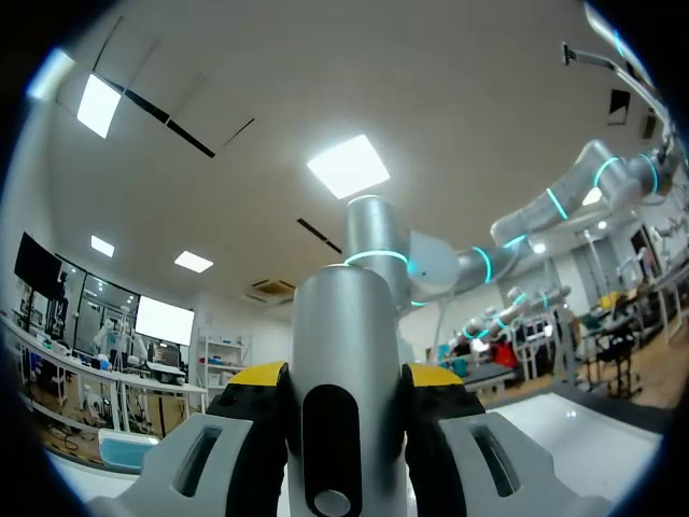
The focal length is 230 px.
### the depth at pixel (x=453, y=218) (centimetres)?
Approximately 280 cm

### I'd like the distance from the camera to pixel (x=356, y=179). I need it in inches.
Approximately 82 in

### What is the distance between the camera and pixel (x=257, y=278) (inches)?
Approximately 155 in

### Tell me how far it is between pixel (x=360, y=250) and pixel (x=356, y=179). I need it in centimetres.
Approximately 193 cm

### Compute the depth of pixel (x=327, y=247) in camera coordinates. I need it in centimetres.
Approximately 323 cm

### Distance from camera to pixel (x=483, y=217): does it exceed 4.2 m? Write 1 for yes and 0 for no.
0

